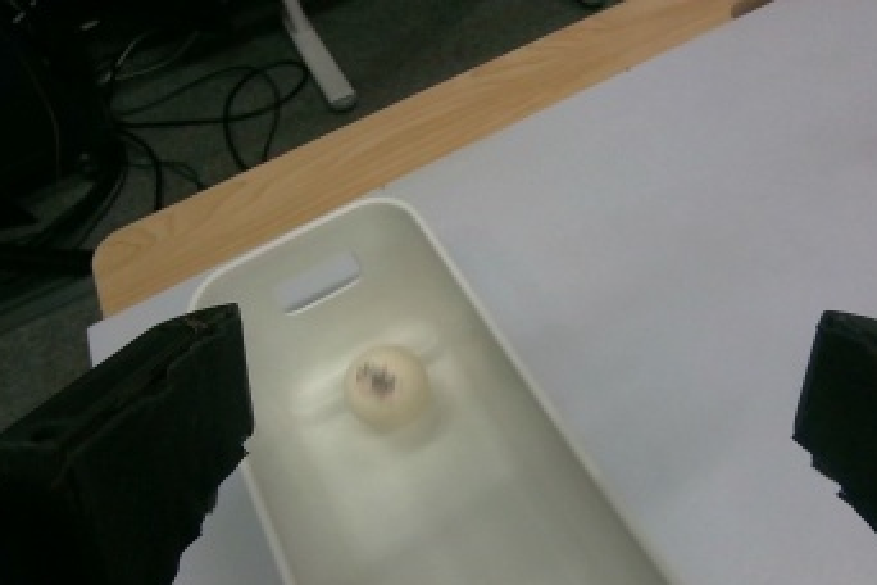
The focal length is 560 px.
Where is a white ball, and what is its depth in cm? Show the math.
Position in the image: (385, 386)
Edge pixels: (344, 387), (426, 387)
Apparent span = 426 − 344 = 82 px
Actual span ≈ 3.9 cm
Distance from the camera = focal length × actual span ÷ apparent span = 560 × 3.9 ÷ 82 = 26.6 cm
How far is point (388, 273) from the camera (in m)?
0.26
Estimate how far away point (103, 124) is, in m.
1.36
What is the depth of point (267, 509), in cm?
20.0
